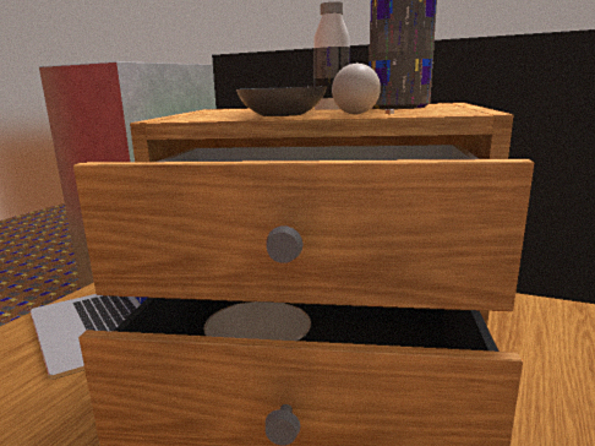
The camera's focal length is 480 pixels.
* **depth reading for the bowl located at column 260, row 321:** 625 millimeters
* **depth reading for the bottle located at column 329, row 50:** 662 millimeters
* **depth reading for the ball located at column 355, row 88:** 537 millimeters
